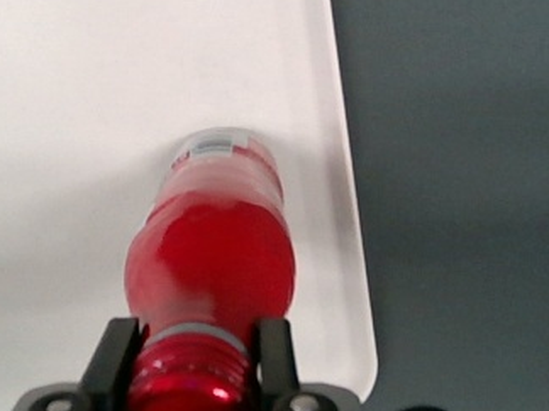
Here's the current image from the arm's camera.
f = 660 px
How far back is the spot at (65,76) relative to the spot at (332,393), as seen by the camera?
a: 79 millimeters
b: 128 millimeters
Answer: b
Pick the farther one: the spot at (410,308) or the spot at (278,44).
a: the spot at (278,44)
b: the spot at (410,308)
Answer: b
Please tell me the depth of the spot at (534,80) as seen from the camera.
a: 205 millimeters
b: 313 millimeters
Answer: b
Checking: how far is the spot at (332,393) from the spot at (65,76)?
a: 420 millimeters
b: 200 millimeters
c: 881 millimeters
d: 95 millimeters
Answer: b
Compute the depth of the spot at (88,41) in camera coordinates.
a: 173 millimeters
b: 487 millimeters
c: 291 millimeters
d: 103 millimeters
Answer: c
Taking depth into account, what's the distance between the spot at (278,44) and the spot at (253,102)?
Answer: 29 millimeters
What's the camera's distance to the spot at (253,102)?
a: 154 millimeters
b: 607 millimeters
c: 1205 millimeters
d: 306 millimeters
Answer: d
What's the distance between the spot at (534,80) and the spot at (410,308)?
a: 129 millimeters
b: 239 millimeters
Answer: a
